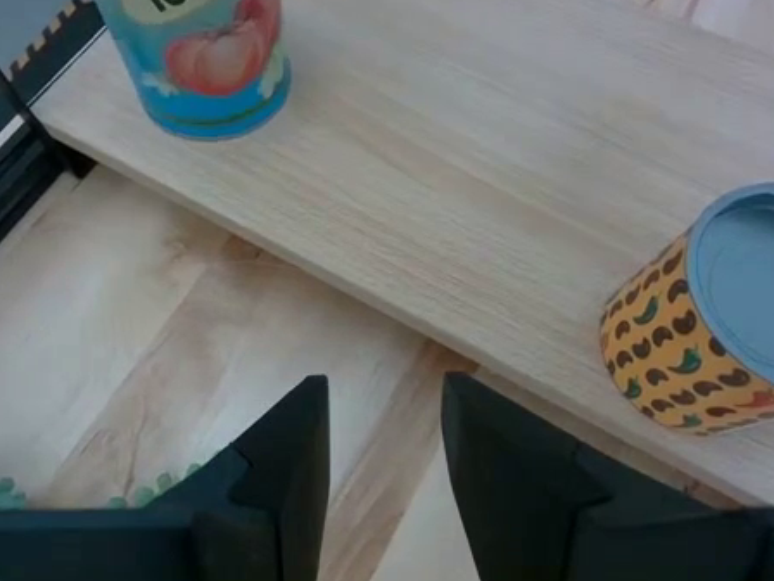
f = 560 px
1. Taking horizontal pixel position as a number rising toward the right, does the blue-lidded can near (196,30) score higher than the patterned can near (740,324)?
a: yes
b: no
b
2. If each object's y is its pixel distance from the top edge of the image, which is nearer zero, the patterned can near (740,324) or the blue-lidded can near (196,30)?
a: the blue-lidded can
b: the patterned can
a
3. A person stands across from the camera looking straight at it. To that person, is the blue-lidded can near (196,30) on the left or right side of the patterned can near (740,324)?
a: right
b: left
a
